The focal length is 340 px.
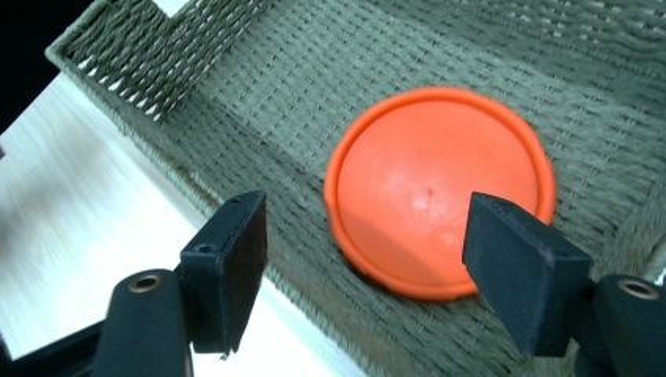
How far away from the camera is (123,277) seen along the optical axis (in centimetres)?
31.8

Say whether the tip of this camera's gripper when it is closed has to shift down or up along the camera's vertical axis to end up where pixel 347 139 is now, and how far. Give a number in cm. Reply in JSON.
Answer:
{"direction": "up", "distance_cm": 4.4}

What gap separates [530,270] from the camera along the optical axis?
7.1 centimetres

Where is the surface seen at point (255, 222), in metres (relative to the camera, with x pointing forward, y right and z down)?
(0.087, -0.020, 0.009)

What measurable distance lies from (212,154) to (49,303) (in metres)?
0.221

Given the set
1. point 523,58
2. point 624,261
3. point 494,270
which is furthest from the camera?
point 523,58

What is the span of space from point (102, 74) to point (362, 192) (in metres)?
0.246

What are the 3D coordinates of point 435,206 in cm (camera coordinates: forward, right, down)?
(23.4, 7.1, 1.3)

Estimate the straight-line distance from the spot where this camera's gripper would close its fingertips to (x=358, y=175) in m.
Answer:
0.141

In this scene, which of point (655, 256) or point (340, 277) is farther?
point (340, 277)

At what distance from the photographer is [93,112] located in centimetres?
41.7

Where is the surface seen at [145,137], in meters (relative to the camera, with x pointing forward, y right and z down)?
(0.205, -0.113, -0.031)

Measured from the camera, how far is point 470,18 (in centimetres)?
29.1

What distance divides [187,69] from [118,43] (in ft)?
0.222

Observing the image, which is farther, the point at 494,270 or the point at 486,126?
the point at 486,126

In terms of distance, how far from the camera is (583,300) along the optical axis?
6.4cm

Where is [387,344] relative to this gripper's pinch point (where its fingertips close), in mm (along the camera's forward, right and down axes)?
(93, 24, 88)

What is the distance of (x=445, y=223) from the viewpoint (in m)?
0.230

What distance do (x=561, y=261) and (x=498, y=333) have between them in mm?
172

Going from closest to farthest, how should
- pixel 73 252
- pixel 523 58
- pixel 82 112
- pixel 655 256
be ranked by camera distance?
pixel 655 256, pixel 523 58, pixel 73 252, pixel 82 112

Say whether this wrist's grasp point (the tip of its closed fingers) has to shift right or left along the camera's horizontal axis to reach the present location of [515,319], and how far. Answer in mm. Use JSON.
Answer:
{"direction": "right", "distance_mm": 32}

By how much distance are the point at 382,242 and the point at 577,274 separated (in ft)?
0.558

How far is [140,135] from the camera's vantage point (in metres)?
0.201

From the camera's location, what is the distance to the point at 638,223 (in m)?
0.190

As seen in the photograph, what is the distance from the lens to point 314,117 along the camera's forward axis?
0.306 meters

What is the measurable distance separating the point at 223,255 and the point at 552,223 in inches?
8.83

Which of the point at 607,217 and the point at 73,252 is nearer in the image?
the point at 607,217
